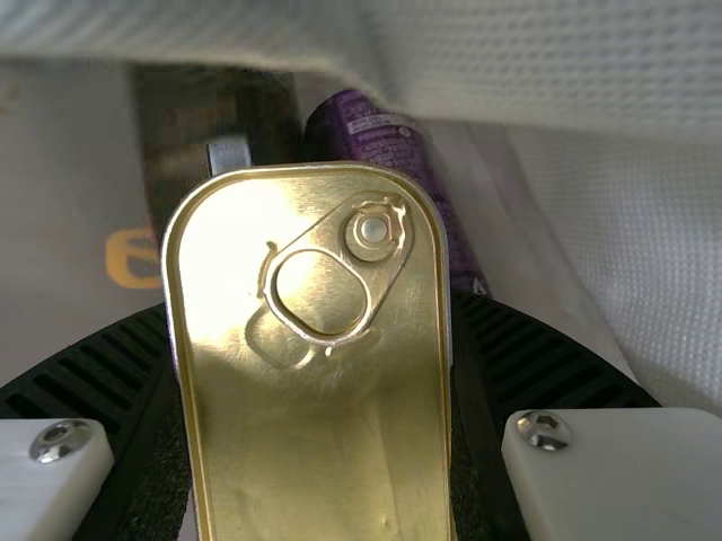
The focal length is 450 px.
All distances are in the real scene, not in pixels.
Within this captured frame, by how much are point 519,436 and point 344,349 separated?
3.6 cm

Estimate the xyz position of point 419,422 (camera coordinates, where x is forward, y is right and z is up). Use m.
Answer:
(0.088, 0.011, -0.030)

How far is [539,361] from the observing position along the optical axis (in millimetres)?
84

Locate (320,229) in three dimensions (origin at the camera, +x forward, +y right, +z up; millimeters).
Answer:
(85, -8, 8)

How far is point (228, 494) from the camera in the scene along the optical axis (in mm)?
88

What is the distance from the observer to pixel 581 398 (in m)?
0.07

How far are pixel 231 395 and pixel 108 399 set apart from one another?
21 millimetres

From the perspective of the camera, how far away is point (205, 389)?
0.281ft

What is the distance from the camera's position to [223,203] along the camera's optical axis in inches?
3.27

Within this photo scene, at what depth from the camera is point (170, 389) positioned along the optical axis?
3.24 inches

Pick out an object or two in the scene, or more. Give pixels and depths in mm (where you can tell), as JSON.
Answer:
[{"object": "tin", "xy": [322, 373], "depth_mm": 87}, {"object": "purple can", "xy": [389, 148]}]

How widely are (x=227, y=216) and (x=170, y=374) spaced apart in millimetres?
33

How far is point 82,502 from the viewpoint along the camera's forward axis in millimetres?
59

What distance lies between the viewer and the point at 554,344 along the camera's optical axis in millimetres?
89

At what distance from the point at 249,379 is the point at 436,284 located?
41mm
